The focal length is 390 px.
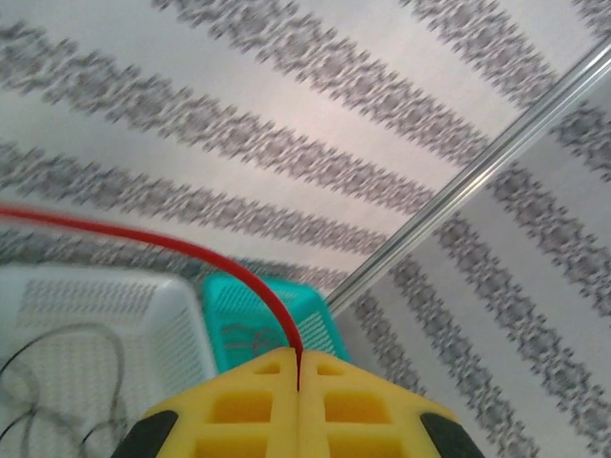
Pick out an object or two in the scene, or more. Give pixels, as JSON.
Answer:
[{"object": "thin red cable", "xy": [182, 247]}]

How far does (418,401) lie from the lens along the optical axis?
69mm

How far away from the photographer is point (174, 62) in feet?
1.34

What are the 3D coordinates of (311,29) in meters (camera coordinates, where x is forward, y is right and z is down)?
(0.437, 0.007, -0.224)

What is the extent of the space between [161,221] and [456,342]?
0.57 m

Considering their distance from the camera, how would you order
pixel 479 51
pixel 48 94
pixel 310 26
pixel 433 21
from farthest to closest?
1. pixel 479 51
2. pixel 433 21
3. pixel 310 26
4. pixel 48 94

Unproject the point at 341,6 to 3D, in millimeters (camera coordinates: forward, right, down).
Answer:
(430, 40, -245)

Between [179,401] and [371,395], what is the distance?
3.4 centimetres

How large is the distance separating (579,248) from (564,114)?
0.23m

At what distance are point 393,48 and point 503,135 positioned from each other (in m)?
0.33

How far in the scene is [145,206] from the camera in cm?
53.9

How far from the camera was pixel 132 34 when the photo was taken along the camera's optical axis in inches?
14.71

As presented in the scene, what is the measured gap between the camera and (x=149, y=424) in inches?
2.34

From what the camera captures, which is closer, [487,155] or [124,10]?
[124,10]

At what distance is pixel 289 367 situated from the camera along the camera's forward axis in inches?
3.17

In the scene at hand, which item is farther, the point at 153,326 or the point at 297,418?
the point at 153,326

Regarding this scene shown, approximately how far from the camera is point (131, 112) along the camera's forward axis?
1.416 ft

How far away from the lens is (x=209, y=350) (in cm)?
54.2
